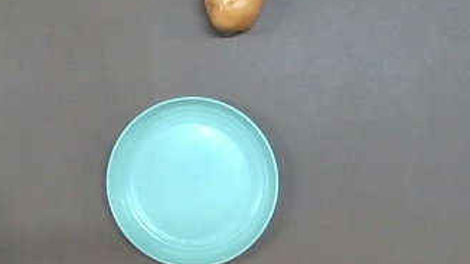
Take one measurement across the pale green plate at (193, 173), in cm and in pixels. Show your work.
Actual size ≈ 19.7 cm
Edges: (107, 182), (277, 182)
Apparent size = 277 - 107 = 170 px
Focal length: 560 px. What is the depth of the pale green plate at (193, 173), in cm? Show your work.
Distance from the camera = focal length · actual size / apparent size = 560 · 19.7 / 170 = 64.9 cm
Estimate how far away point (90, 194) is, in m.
0.668
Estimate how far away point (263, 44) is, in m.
0.650
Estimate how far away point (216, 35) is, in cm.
65.0
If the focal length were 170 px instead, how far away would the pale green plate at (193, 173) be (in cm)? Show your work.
Distance from the camera = focal length · actual size / apparent size = 170 · 19.7 / 170 = 19.7 cm
